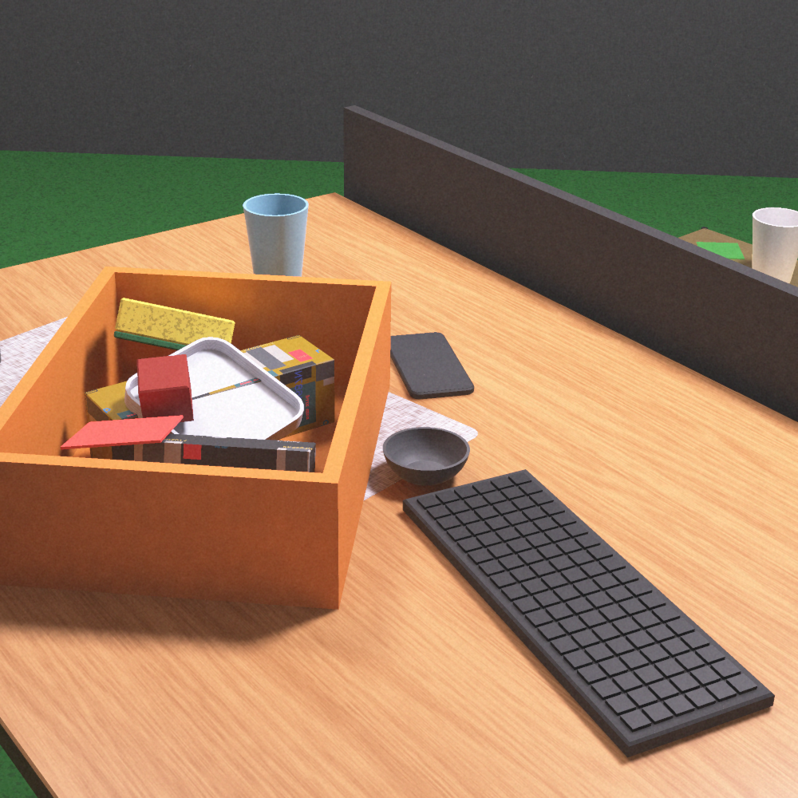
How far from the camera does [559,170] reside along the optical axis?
4.94 metres

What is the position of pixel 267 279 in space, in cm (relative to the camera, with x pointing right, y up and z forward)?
(-13.5, 12.2, 143.2)

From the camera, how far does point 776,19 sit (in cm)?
465.3

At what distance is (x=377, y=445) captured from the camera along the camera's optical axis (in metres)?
1.38

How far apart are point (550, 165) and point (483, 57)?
1.488ft

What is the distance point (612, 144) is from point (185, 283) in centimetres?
366.0

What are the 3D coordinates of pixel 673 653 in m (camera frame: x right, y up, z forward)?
(0.210, -0.195, 1.066)

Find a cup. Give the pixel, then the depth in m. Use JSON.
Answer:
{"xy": [276, 233], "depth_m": 1.638}

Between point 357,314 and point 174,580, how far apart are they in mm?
406

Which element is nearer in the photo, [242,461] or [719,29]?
[242,461]

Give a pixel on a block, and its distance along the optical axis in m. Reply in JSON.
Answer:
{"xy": [165, 387], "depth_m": 1.232}

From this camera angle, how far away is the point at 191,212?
14.779ft

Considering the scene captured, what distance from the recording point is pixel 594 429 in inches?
55.52

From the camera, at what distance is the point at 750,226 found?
4.47 metres

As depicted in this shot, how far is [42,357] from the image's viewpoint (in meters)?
1.27

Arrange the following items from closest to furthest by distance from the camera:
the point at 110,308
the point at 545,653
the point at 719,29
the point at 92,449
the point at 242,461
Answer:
1. the point at 545,653
2. the point at 242,461
3. the point at 92,449
4. the point at 110,308
5. the point at 719,29

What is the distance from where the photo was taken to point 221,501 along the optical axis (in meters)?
1.10

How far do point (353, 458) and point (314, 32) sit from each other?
150.81 inches

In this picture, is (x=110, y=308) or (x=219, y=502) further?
(x=110, y=308)
